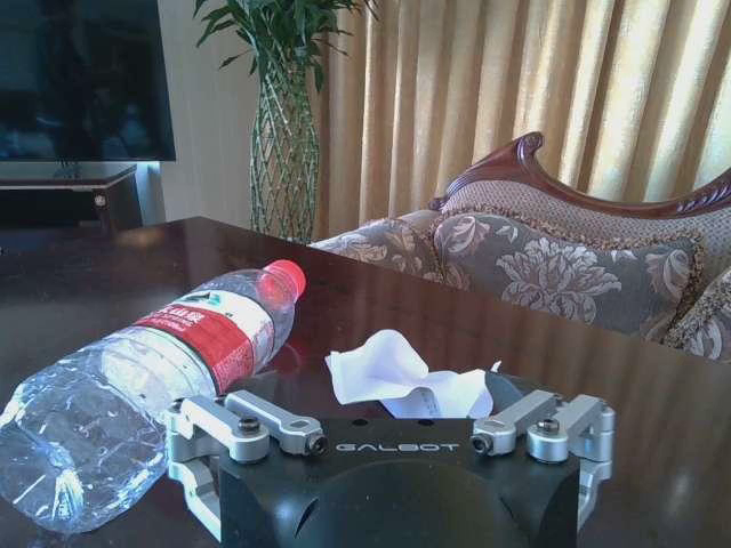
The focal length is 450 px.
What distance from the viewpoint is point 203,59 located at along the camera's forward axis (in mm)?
2396

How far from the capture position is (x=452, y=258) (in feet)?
4.447

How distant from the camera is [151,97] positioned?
1.998 metres

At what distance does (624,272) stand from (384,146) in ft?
5.167

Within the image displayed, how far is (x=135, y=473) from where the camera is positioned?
0.531 ft

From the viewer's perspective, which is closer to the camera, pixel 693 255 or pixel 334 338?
pixel 334 338

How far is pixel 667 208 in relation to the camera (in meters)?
1.270

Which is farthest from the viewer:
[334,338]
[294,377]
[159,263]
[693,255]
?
[693,255]

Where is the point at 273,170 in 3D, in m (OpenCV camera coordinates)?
(-0.378, -0.463, 1.945)

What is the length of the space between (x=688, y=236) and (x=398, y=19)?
5.489 feet

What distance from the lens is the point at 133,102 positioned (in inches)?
77.93

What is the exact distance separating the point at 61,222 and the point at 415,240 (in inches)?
62.80

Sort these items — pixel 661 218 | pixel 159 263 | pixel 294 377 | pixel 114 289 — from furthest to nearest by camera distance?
pixel 661 218
pixel 159 263
pixel 114 289
pixel 294 377

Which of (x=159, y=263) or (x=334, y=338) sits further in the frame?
(x=159, y=263)

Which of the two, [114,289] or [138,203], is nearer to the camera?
[114,289]

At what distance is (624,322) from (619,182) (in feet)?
2.898

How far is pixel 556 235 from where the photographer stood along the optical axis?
4.123ft

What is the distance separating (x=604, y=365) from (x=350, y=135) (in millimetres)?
2374

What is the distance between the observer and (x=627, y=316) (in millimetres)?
1124

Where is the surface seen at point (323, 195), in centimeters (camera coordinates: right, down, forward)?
(-22.0, -49.1, 270.7)

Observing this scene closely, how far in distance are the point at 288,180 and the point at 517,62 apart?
1.120 m

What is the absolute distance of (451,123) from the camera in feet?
7.056

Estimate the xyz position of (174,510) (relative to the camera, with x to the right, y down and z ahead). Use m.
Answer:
(-0.078, 0.098, 0.185)
